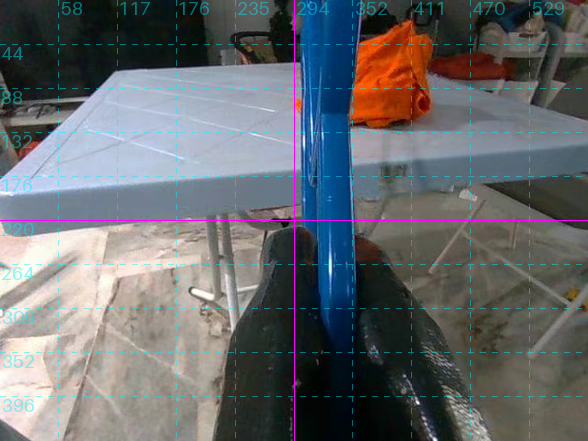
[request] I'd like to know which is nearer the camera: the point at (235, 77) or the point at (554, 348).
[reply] the point at (235, 77)
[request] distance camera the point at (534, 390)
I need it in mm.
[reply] 969 mm, roughly.
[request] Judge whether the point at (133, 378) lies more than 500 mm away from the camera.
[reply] Yes.
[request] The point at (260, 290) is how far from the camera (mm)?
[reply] The depth is 73 mm.
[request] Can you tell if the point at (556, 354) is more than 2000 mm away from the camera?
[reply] No.
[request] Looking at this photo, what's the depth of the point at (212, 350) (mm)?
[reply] I'd say 1069 mm.
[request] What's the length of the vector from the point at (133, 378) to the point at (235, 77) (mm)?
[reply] They're about 809 mm apart.
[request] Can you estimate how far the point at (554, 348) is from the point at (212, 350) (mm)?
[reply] Just about 987 mm.
